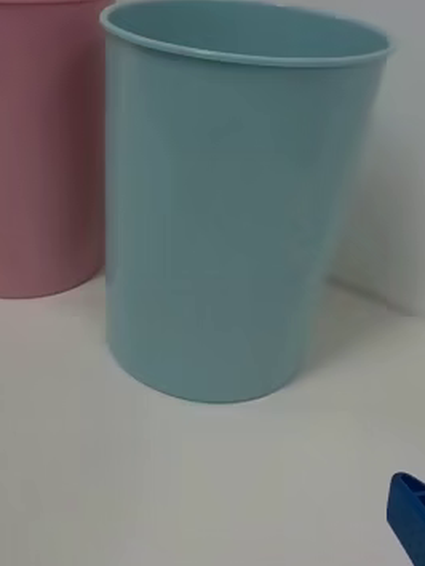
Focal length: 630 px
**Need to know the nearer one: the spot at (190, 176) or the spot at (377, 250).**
the spot at (190, 176)

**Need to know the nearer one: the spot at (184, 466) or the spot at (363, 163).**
the spot at (184, 466)

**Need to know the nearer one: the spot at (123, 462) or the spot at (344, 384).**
the spot at (123, 462)

